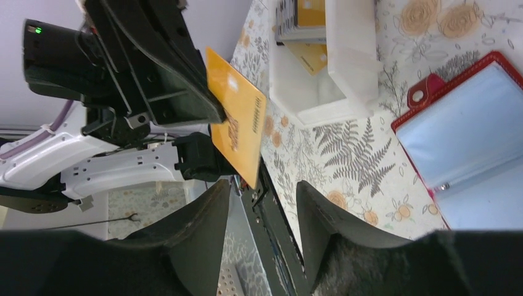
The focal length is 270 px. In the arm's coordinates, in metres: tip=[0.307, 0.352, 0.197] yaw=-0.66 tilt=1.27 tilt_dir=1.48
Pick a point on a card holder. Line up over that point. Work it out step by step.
Card holder: at (458, 129)
Where the gripper would land: (437, 176)
Error right in the image ≈ 0.019 m
Error up in the image ≈ 0.040 m
Image right, in the arm's axes = (cos(yaw), sin(yaw)) = (cos(-0.66), sin(-0.66)) = (0.790, -0.613)
Image up, in the arm's axes = (-sin(yaw), cos(yaw)) = (0.613, 0.790)
Move = error right * image right + error up * image up = 0.019 * (0.790, -0.613) + 0.040 * (0.613, 0.790) = (0.040, 0.020) m
Goal = tip + move = (0.307, 0.352) + (0.040, 0.020) = (0.347, 0.372) m
Distance to move = sqrt(0.040^2 + 0.020^2) = 0.045 m
Already lined up (within 0.02 m)? 0.045 >= 0.02, so no
